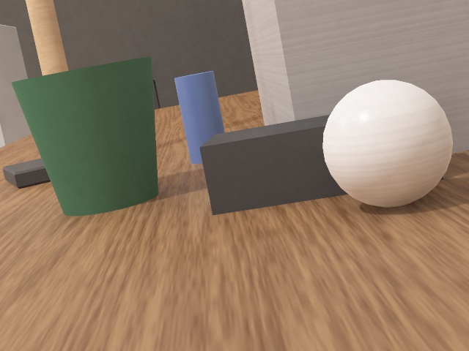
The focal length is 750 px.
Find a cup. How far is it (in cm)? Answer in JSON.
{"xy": [95, 134], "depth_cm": 44.4}
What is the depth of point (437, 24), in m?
0.428
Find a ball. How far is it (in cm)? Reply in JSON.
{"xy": [388, 143], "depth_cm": 30.7}
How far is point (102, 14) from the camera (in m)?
4.176
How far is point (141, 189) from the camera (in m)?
0.466
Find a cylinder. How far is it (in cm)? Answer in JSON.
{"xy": [198, 110], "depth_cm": 59.0}
